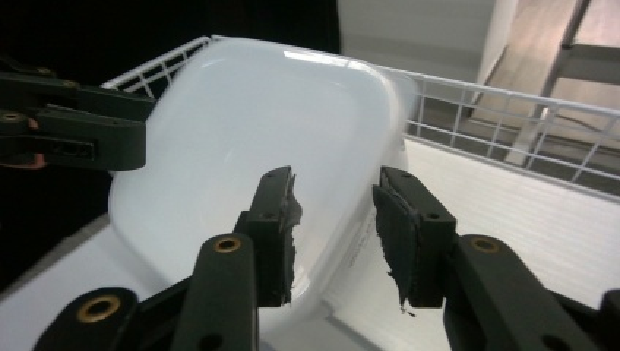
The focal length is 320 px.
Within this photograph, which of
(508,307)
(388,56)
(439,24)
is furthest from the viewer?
(388,56)

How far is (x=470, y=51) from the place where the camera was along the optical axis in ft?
4.828

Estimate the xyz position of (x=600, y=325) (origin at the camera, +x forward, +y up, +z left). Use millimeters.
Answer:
(59, -28, -54)

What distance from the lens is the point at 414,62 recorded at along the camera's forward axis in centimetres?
163.4

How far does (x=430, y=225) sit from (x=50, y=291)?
1.740 ft

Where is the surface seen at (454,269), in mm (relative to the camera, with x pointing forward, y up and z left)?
(70, -21, -32)

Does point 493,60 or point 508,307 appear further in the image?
point 493,60

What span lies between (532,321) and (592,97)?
205.7cm

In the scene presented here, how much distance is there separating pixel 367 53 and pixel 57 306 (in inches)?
66.83

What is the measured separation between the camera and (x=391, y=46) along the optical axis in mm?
1638

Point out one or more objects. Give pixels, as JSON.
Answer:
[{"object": "side wall", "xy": [344, 242]}]

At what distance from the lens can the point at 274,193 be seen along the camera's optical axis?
0.089m

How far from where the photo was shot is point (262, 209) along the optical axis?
0.081 meters

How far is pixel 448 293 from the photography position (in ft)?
0.240

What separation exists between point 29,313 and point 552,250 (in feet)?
2.077

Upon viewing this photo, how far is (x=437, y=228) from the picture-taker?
73mm

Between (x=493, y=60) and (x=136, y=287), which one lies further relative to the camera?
(x=493, y=60)

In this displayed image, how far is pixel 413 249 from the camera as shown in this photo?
2.95 inches
